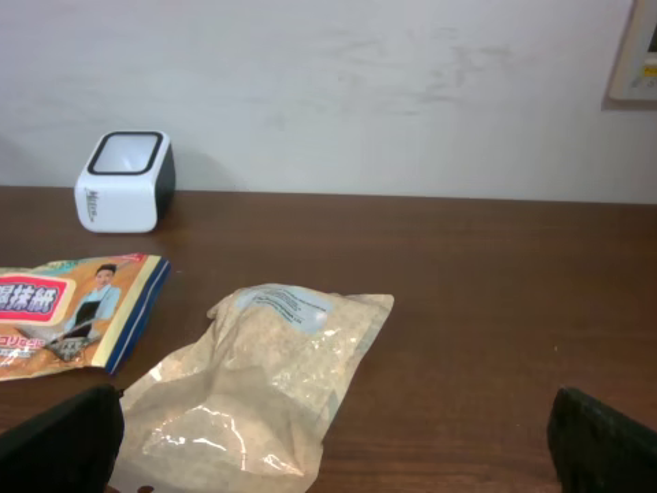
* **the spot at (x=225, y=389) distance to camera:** 0.267m.
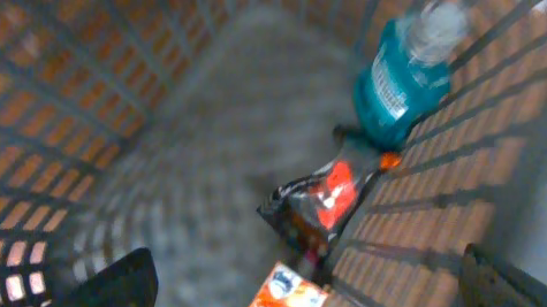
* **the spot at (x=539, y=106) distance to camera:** 0.162m.
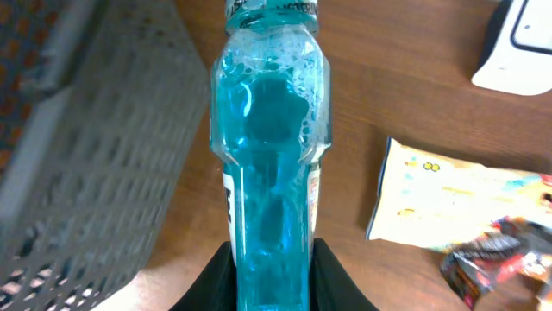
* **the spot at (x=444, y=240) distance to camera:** 0.347m.
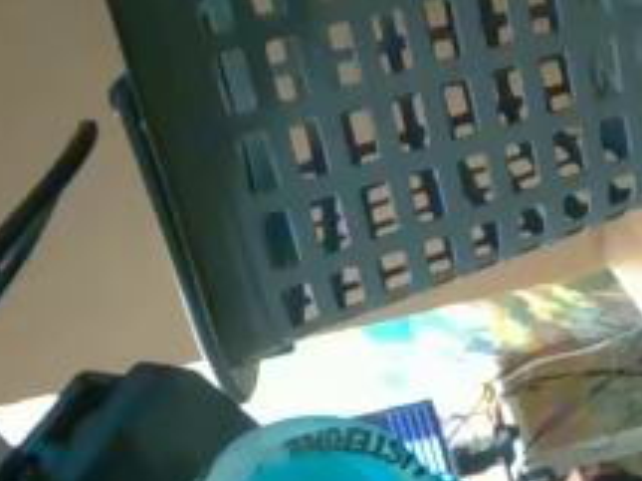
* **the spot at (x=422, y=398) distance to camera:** 2.512m.
